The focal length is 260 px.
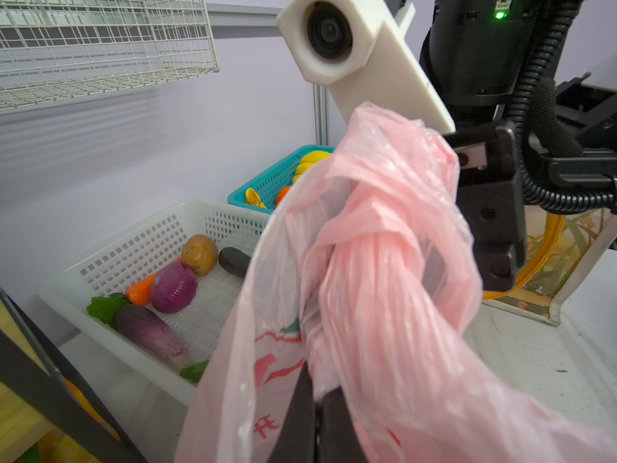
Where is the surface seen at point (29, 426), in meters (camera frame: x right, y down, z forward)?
(-0.158, 0.104, 0.157)

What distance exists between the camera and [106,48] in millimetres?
370

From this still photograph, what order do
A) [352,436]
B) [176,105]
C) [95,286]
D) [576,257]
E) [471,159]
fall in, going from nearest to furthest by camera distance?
1. [352,436]
2. [471,159]
3. [576,257]
4. [95,286]
5. [176,105]

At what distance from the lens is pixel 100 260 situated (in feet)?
1.364

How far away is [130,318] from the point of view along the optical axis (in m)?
0.380

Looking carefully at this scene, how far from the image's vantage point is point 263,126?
643 mm

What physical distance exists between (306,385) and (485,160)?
0.109 m

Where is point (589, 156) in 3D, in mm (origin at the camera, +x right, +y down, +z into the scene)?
(150, -38, 131)

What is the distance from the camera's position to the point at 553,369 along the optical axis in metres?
0.317

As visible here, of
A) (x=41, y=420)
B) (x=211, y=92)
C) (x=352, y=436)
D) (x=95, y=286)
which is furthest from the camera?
(x=211, y=92)

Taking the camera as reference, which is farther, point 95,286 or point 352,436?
point 95,286

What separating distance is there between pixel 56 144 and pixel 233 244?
0.279 metres

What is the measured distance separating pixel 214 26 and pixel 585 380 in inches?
29.01

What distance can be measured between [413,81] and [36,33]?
44.8 centimetres

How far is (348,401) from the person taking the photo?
78mm

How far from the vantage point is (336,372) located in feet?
0.265

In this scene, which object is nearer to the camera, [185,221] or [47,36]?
[47,36]

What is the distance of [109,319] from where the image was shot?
39.2 cm

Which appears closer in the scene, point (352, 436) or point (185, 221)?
point (352, 436)

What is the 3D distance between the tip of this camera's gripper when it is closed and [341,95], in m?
0.112

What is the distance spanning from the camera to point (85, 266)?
0.400 m

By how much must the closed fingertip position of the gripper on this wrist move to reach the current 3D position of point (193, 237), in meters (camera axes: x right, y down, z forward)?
(-0.214, -0.040, 0.395)

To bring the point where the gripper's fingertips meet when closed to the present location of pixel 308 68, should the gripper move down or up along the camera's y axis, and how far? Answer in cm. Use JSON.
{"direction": "up", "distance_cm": 11.6}

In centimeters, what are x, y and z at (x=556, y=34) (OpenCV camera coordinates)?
(11.4, -8.4, 11.3)

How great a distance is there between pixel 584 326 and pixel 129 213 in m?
0.730

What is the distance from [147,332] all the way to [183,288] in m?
0.070

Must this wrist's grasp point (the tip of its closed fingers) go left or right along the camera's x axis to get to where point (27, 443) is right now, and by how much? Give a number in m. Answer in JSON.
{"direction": "left", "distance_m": 0.162}
